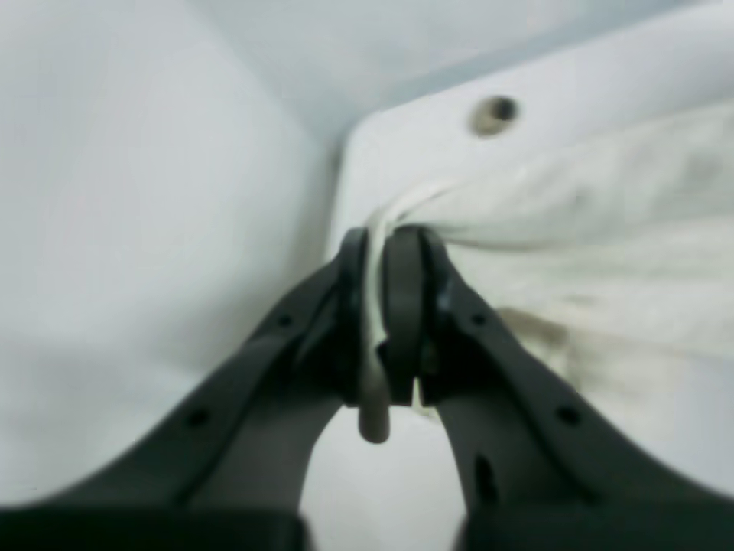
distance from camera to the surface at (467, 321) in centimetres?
About 8.4 centimetres.
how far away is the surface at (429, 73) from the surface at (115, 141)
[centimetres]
About 36.5 centimetres.
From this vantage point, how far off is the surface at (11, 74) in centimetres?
About 33.4 centimetres.
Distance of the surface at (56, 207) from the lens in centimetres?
About 35.2 centimetres.
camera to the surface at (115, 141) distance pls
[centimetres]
About 39.3 centimetres.
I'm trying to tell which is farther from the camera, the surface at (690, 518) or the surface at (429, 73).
The surface at (429, 73).
